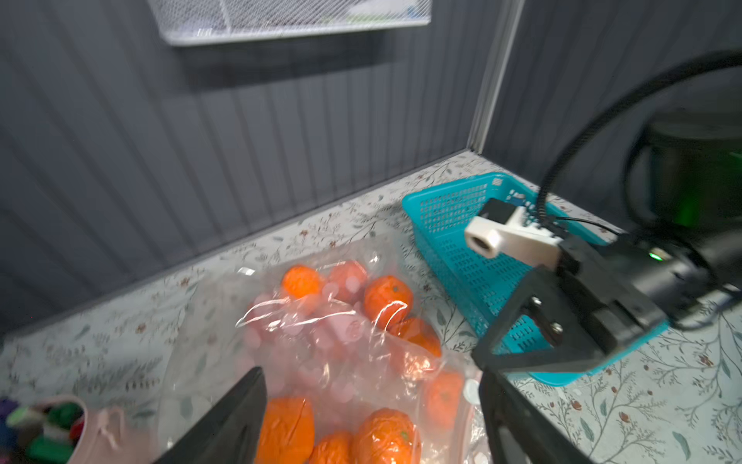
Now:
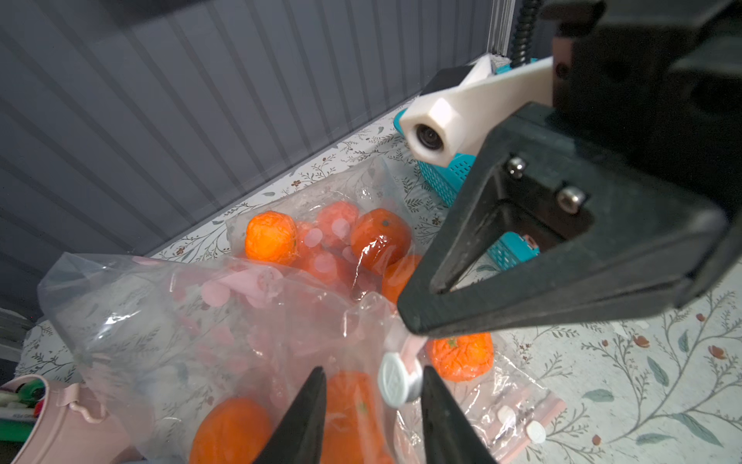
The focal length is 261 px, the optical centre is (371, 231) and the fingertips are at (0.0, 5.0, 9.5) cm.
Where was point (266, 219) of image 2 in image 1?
[300, 271]
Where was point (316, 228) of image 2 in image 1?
[333, 282]
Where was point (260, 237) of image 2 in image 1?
[295, 286]
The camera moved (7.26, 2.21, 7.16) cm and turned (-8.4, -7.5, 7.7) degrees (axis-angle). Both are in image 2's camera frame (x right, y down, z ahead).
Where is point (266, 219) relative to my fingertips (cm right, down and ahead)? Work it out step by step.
In image 1: (300, 271)
Lens distortion: small
With the camera's turn undone = (300, 271) rotated by (8.4, 7.5, -7.7) degrees = (339, 239)
Disparity in x = 339 − 266 = 73 px
Pixels from centre = 339 − 371 = -32 px
Depth = (focal length × move right − pixels from centre × move ahead) / disparity = (261 × 7.26 − (-32) × 7.16) / 73 = (1894.86 − (-229.12)) / 73 = 2123.98 / 73 = 29.1 cm
Right of the camera = (x − centre x) × depth / focal length = (266 − 371) × 29.1 / 261 = -11.7 cm
Down from the camera = (y − centre y) × depth / focal length = (219 − 231) × 29.1 / 261 = -1.3 cm
Offset = (right, down, depth) − fingertips = (-11.7, -1.3, 29.1) − (0.0, 5.0, 9.5) = (-11.7, -6.3, 19.6) cm
Between the fingers? no
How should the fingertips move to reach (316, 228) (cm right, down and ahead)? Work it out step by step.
In image 1: (333, 282)
Lens distortion: small
With the camera's turn undone = (333, 282) rotated by (8.4, 7.5, -7.7) degrees = (372, 245)
Disparity in x = 372 − 316 = 56 px
Pixels from centre = 372 − 371 = 1 px
Depth = (focal length × move right − pixels from centre × move ahead) / disparity = (261 × 7.26 − 1 × 7.16) / 56 = (1894.86 − 7.16) / 56 = 1887.7 / 56 = 33.7 cm
Right of the camera = (x − centre x) × depth / focal length = (316 − 371) × 33.7 / 261 = -7.1 cm
Down from the camera = (y − centre y) × depth / focal length = (228 − 231) × 33.7 / 261 = -0.4 cm
Offset = (right, down, depth) − fingertips = (-7.1, -0.4, 33.7) − (0.0, 5.0, 9.5) = (-7.1, -5.4, 24.2) cm
Between the fingers? no
